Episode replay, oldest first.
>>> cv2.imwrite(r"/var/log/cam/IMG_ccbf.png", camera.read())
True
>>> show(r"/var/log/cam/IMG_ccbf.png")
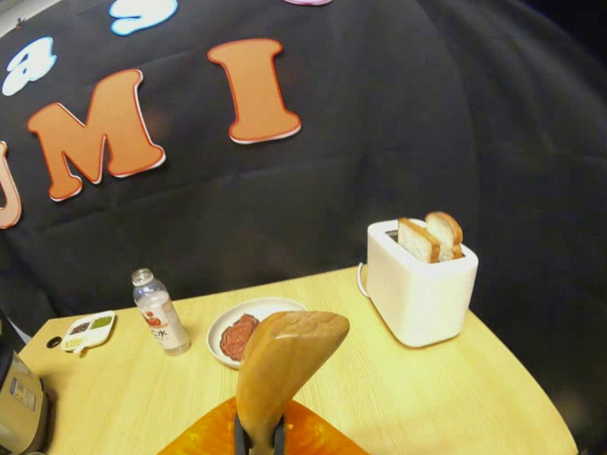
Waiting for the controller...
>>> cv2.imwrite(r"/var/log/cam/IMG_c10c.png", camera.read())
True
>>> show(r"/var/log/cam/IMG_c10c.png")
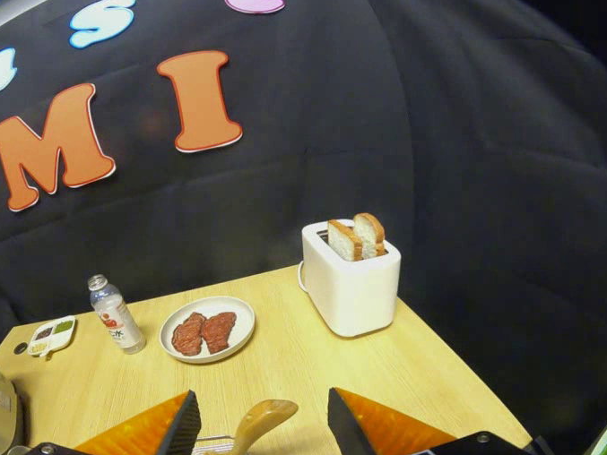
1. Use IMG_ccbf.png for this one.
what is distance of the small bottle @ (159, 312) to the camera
~0.427 m.
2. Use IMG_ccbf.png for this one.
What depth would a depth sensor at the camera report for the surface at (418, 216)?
~0.716 m.
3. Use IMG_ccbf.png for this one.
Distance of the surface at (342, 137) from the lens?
~0.629 m.
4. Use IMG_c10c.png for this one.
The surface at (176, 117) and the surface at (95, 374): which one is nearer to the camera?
The surface at (95, 374).
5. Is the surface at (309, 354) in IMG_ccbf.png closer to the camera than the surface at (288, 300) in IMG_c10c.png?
Yes.
